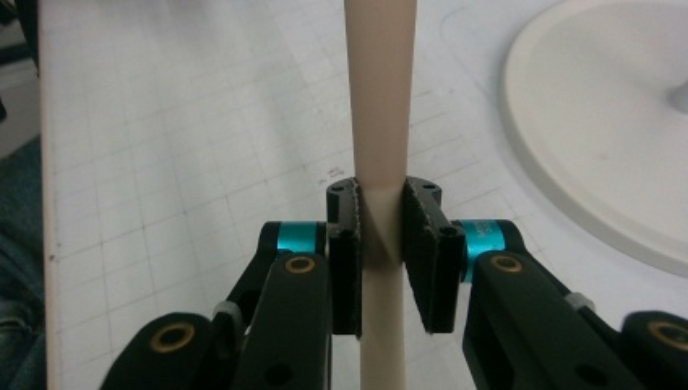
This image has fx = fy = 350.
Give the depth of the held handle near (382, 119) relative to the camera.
84 millimeters

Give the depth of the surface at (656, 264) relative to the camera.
167 millimeters

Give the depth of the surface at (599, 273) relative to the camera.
170 millimeters

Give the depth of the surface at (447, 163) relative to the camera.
201 millimeters

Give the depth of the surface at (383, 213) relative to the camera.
97 millimeters

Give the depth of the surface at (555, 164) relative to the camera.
185 millimeters

